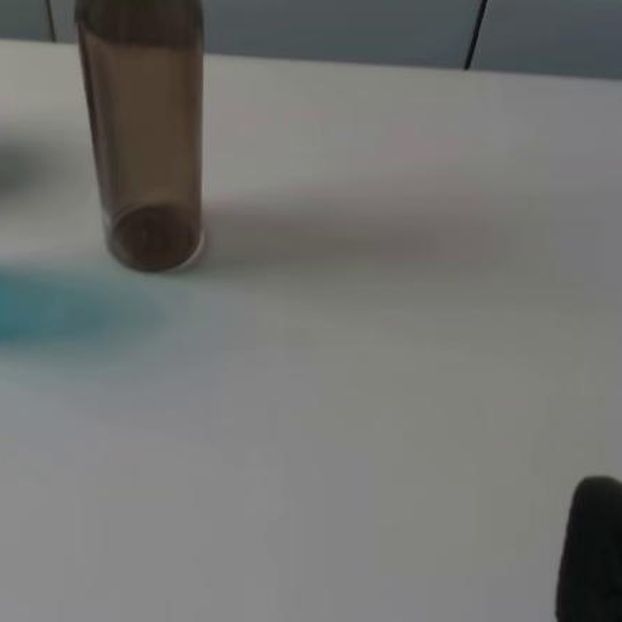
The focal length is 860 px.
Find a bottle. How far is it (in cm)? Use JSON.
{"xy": [137, 0], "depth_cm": 39.4}
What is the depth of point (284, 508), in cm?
42.8
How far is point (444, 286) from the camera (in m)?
0.522
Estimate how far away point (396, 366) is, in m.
0.483
